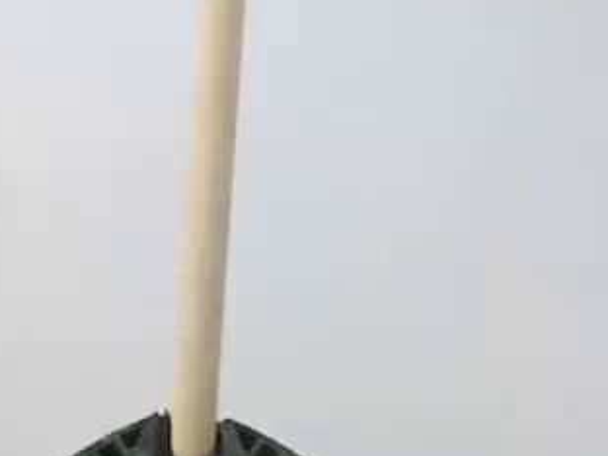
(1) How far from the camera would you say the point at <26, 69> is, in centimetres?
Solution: 54 centimetres
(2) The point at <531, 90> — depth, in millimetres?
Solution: 407 millimetres
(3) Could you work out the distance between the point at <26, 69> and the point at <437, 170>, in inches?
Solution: 11 inches
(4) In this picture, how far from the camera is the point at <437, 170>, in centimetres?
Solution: 43 centimetres
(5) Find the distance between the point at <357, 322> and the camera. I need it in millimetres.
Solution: 471 millimetres
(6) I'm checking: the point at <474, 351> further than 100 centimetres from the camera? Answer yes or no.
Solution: No
